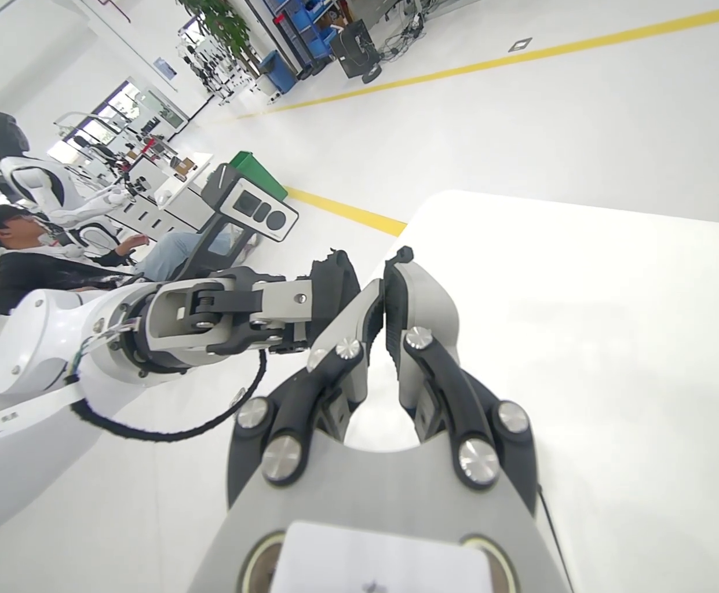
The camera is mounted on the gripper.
The direct distance between the surface at x=539, y=205 and the surface at x=632, y=134 works out to 1.21 m.
The surface at x=315, y=202 and the surface at x=121, y=220 are 2.08 m apart.
The distance from the camera to the surface at x=327, y=57 comes out to 3.82 m.
The distance from the camera to the surface at x=369, y=54 comes out to 2.74 m.
Measured from the camera, the surface at x=539, y=205 is 0.36 m away.
The depth of the surface at x=632, y=134 is 0.95 m.
The surface at x=275, y=563 has a depth from the camera of 0.05 m.
